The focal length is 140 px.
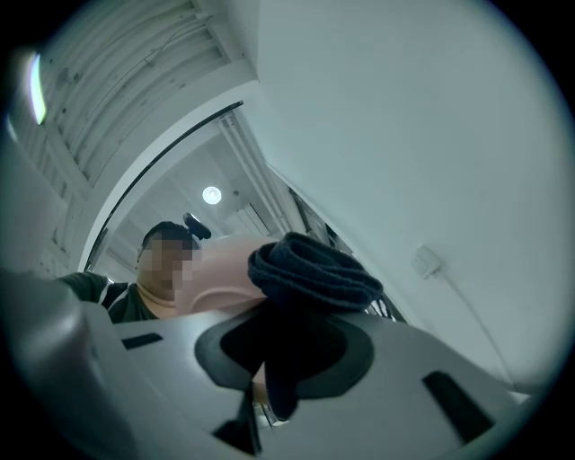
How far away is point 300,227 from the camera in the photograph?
440.2cm

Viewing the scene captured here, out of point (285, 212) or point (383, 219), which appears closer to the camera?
point (383, 219)

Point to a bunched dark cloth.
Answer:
(310, 269)

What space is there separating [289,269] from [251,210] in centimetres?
413.5

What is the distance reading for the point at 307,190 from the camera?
1262mm

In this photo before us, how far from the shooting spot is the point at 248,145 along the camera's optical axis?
8.975 ft

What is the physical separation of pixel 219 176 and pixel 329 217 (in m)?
3.394

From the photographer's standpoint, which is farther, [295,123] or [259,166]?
[259,166]

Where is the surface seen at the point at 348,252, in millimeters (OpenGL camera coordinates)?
(817, -308, -1803)

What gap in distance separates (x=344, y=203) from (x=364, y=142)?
0.401 metres

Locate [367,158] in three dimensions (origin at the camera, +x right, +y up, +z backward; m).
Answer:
(0.256, 0.237, -0.378)

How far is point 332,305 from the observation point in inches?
3.02

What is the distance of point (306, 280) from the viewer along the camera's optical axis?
8.4 centimetres

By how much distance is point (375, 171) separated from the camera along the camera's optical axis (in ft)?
1.255

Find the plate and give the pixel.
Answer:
(224, 273)

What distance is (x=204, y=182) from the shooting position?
10.425ft

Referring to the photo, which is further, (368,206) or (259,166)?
(259,166)

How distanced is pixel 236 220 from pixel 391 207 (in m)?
4.165

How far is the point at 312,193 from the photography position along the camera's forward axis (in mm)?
1183
